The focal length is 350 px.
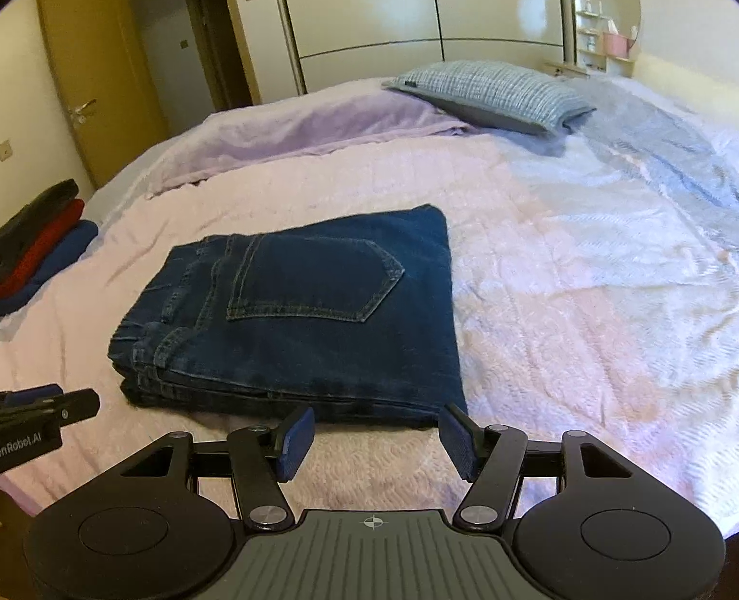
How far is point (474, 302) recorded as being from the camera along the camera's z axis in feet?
0.939

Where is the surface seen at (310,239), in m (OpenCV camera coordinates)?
(-0.053, -0.055, 0.317)

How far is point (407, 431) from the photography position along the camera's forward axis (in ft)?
0.671

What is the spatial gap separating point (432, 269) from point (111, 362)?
0.328 m

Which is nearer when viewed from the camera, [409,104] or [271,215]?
[271,215]

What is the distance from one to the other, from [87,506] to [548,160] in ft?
2.283

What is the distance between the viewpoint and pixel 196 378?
0.215 meters

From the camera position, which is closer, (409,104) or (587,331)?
(587,331)

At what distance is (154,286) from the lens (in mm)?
301

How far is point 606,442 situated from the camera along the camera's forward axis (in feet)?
0.567

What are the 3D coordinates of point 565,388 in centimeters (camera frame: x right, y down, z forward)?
(13.3, 5.8, 21.1)

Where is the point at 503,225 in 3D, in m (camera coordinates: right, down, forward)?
(0.150, -0.085, 0.377)

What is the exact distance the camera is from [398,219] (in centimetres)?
34.5

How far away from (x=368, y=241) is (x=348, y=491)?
0.213 metres

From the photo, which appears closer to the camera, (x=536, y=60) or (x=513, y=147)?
(x=513, y=147)

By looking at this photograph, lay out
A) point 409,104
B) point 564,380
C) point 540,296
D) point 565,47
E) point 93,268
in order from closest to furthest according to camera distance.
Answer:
1. point 564,380
2. point 540,296
3. point 93,268
4. point 409,104
5. point 565,47

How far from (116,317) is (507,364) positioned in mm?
423

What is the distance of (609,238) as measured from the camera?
329mm

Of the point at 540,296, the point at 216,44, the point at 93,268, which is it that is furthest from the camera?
the point at 216,44

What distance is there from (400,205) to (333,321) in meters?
0.291

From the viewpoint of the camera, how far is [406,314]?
0.842ft

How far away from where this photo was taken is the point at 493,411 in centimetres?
21.0

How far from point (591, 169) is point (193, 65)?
3165 mm
